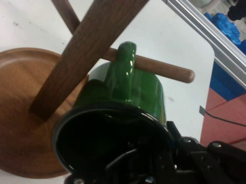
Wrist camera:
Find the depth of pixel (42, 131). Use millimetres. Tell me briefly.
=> From the lens, pixel (42, 131) is about 245 millimetres away.
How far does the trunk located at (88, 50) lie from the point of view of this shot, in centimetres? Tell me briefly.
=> The trunk located at (88, 50) appears at a camera distance of 15.3 centimetres.
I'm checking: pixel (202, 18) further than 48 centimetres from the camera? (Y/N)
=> Y
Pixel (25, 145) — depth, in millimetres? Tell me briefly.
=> The camera sees pixel (25, 145) at a depth of 230 millimetres.
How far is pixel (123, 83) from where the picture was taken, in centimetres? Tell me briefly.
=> Pixel (123, 83) sits 14.0 centimetres from the camera.
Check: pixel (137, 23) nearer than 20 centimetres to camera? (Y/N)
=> N
